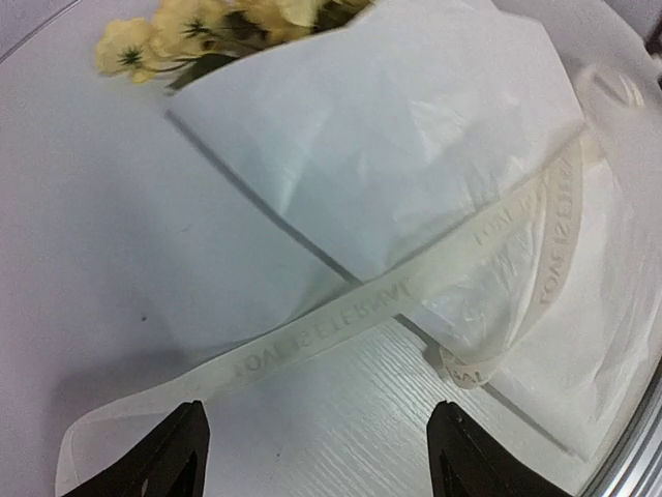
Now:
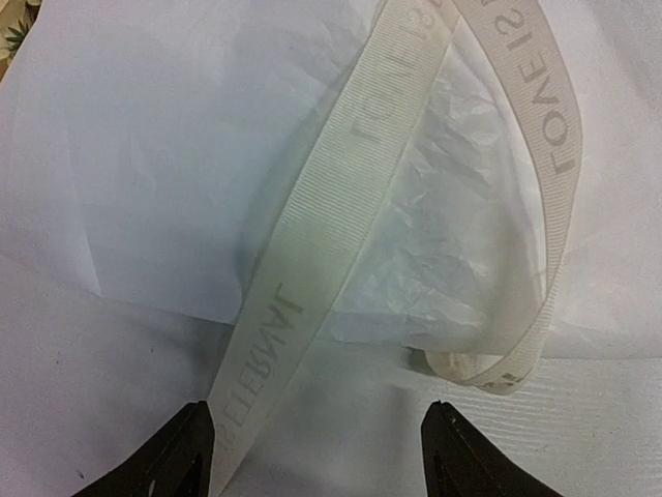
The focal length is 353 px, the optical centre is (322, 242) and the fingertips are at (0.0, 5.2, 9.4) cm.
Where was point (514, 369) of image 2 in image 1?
[481, 371]
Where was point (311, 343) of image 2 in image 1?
[396, 314]
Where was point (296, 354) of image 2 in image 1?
[386, 315]
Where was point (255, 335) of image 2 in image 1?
[372, 293]
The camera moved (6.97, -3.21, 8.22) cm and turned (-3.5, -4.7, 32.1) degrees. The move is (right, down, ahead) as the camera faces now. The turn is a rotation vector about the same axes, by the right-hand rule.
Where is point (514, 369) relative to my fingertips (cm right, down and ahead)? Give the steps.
In image 1: (481, 371)
Lens distortion: too large to triangulate
Estimated depth: about 9.1 cm
Right of the camera: about 5.8 cm
Down from the camera: about 3.8 cm
From the fingertips = (right, down, depth) - fingertips = (5.8, 3.8, 9.1) - (0.0, 5.2, 9.4) = (5.8, -1.4, -0.3) cm
Between the fingers? no
